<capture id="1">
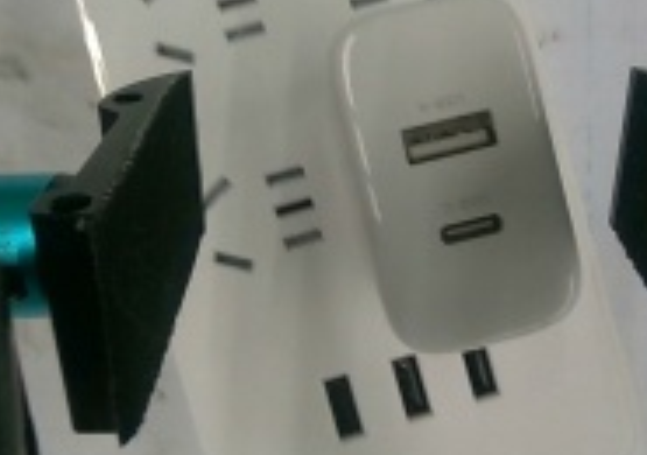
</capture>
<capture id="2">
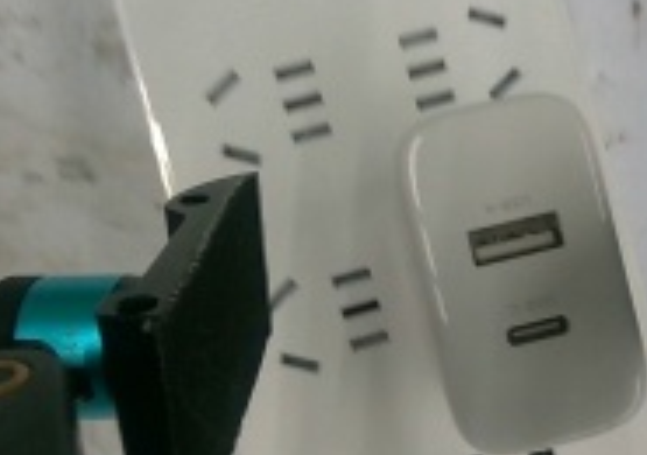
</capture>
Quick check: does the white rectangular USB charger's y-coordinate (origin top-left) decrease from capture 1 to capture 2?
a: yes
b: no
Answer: b
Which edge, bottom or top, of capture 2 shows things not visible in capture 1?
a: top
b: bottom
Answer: a
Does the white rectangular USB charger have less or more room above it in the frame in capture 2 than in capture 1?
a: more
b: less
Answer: a
